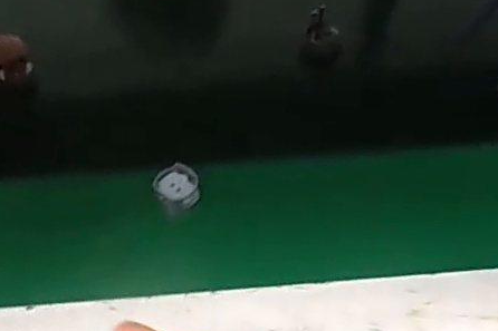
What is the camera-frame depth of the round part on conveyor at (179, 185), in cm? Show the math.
Opposite edges: (152, 185), (200, 186)
Actual span across the view ≈ 3.0 cm
Apparent span = √((200 − 152)² + (186 − 185)²) = 48 px
Focal length ≈ 680 px
Depth = focal length × actual span / apparent span = 680 × 3.0 / 48 = 42.5 cm
